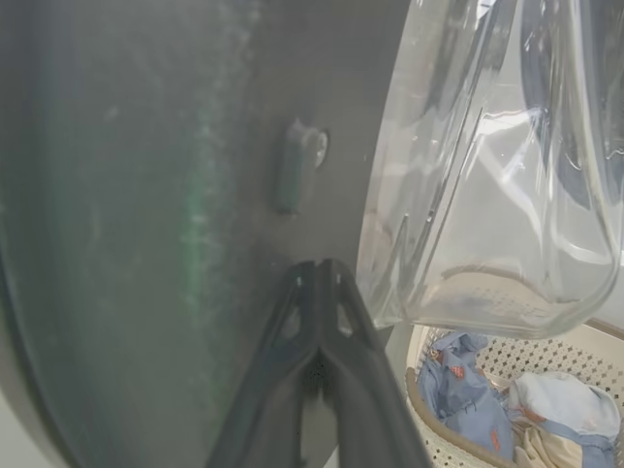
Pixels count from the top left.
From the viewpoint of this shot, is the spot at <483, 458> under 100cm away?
yes
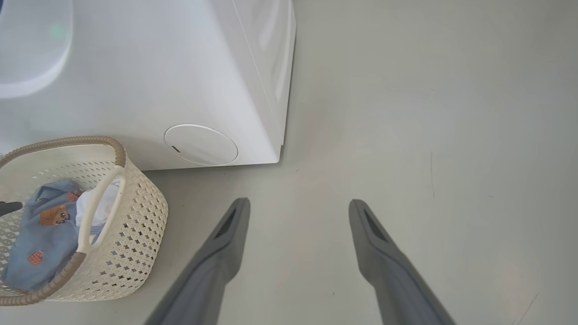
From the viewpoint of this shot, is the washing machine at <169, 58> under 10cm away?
no
